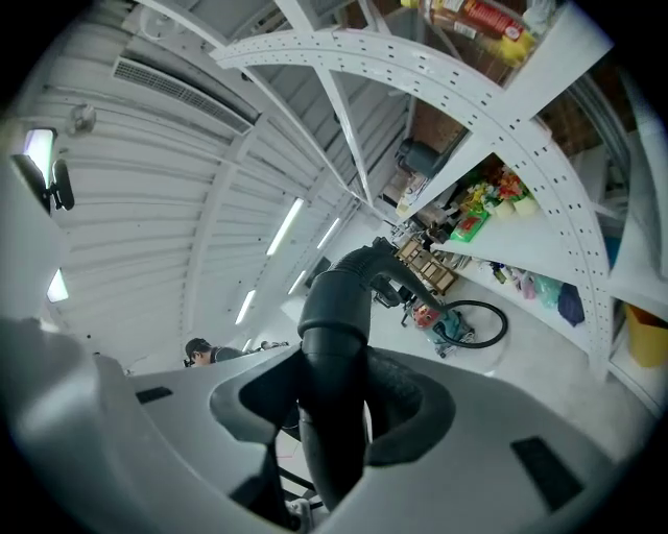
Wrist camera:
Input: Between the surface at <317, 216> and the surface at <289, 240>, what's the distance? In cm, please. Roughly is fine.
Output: 129 cm
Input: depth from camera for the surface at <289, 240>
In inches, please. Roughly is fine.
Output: 145 in
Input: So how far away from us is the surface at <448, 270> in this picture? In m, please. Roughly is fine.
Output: 1.59 m
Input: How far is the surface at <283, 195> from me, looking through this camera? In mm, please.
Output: 2638 mm
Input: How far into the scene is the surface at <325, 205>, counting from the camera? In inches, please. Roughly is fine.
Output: 171 in
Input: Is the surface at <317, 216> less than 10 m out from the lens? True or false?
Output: true
